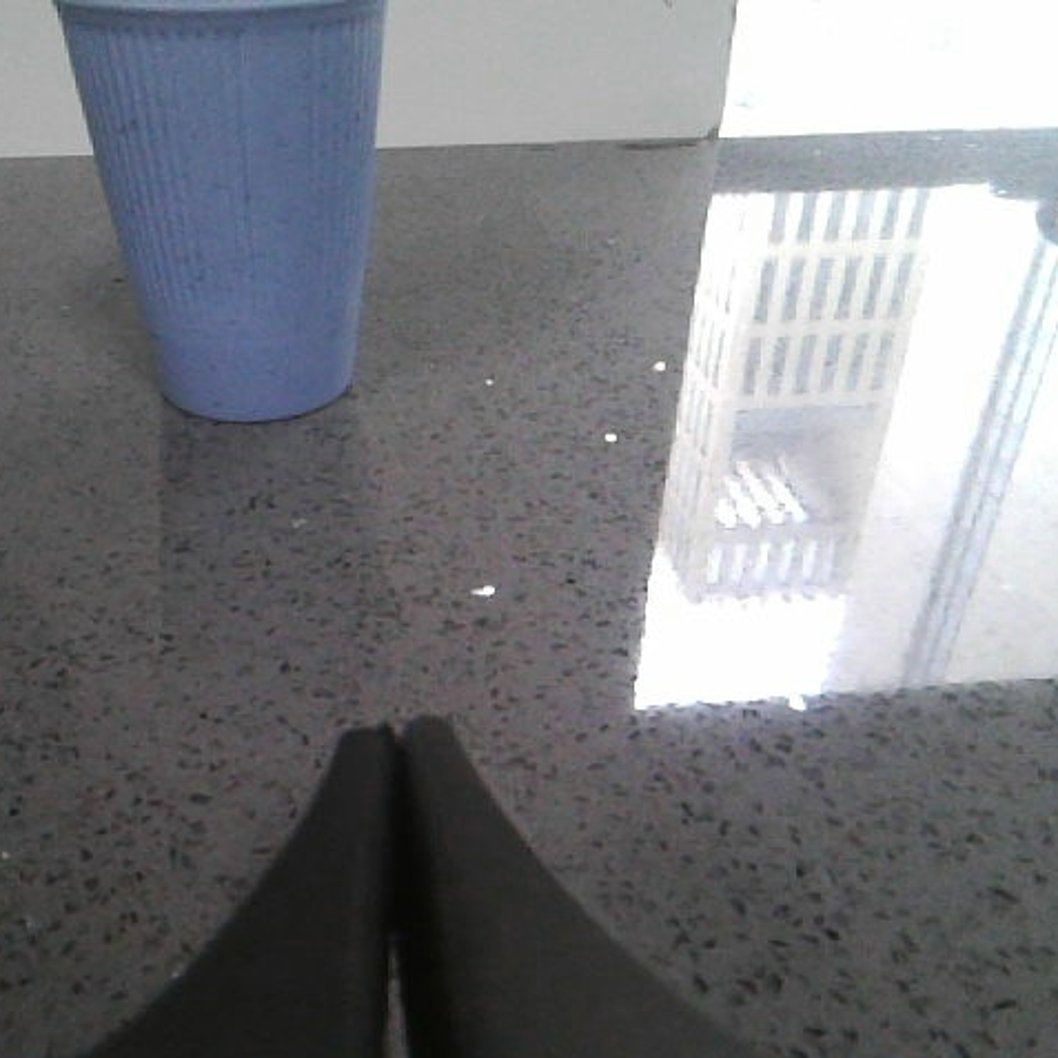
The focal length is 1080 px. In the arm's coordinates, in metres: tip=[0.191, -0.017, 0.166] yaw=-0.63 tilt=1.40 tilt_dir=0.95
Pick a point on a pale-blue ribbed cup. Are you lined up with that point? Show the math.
Pale-blue ribbed cup: at (229, 109)
Spot straight below the gripper: below the picture
Error right in the picture ~ -0.035 m
Error up in the picture ~ 0.171 m
Picture right, in the arm's axes = (cos(yaw), sin(yaw)) = (cos(-0.63), sin(-0.63)) = (0.808, -0.589)
Picture up, in the arm's axes = (-sin(yaw), cos(yaw)) = (0.589, 0.808)
Move = error right * picture right + error up * picture up = -0.035 * (0.808, -0.589) + 0.171 * (0.589, 0.808) = (0.072, 0.159) m
Target = tip + move = (0.191, -0.017) + (0.072, 0.159) = (0.263, 0.142) m
Distance to move = sqrt(0.072**2 + 0.159**2) = 0.175 m
Lined up (within 0.02 m)? 0.175 >= 0.02, so no
